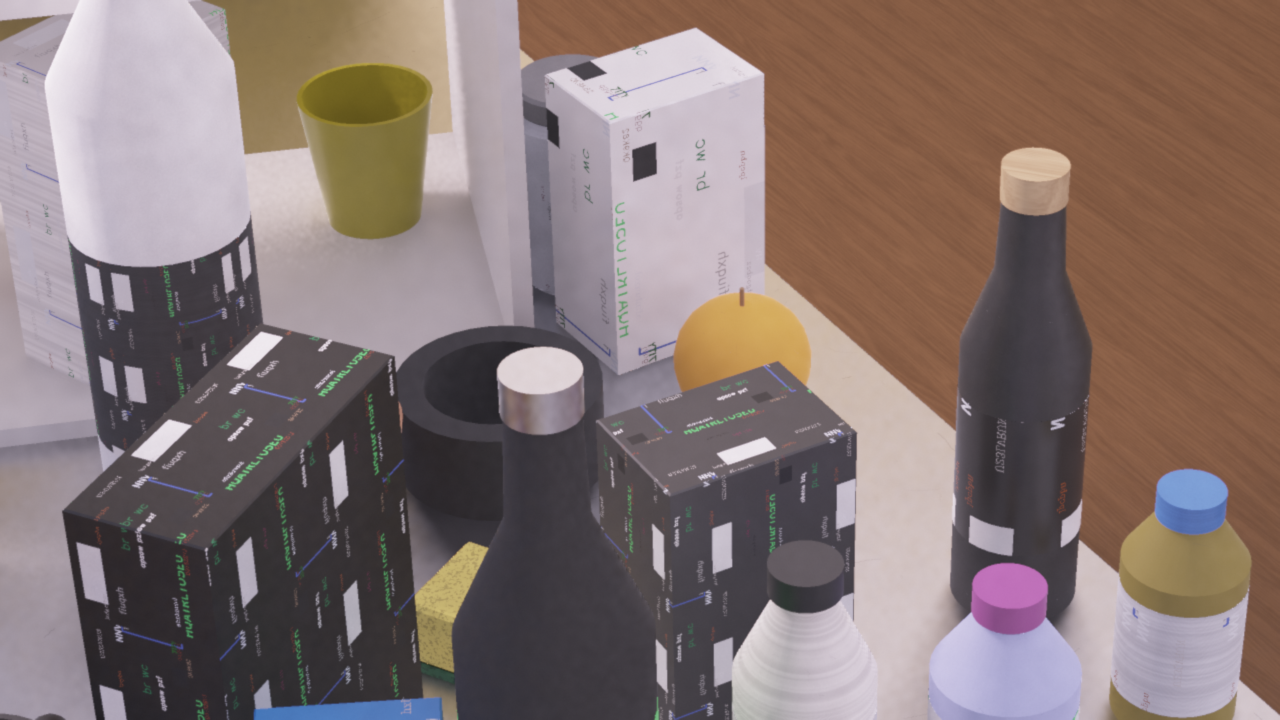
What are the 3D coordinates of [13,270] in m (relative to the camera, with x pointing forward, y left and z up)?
(1.551, 0.331, 0.047)

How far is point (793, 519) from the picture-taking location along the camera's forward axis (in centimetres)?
125.2

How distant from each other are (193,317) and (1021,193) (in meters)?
0.400

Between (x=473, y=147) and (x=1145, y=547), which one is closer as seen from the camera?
(x=1145, y=547)

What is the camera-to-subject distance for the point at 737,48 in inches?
126.83

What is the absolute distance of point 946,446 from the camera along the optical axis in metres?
1.509

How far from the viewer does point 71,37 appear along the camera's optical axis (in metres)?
1.347

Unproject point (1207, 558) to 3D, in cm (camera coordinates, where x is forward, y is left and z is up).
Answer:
(126.6, -24.4, -8.6)

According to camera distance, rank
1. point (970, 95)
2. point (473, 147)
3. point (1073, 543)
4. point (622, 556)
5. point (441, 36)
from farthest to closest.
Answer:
point (970, 95) > point (441, 36) > point (473, 147) > point (1073, 543) > point (622, 556)

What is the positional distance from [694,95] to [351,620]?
0.414 meters

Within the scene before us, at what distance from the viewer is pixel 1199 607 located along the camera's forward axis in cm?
126.9

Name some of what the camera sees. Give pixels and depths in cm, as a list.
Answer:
- bottle (1180, 607): 127.0 cm

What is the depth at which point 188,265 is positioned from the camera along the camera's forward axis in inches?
54.43

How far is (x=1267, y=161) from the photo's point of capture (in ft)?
9.785

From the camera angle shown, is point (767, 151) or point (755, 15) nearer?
point (767, 151)

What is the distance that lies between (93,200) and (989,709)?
485mm

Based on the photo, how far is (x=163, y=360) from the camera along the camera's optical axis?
4.615 ft

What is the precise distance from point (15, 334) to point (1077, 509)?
598 millimetres
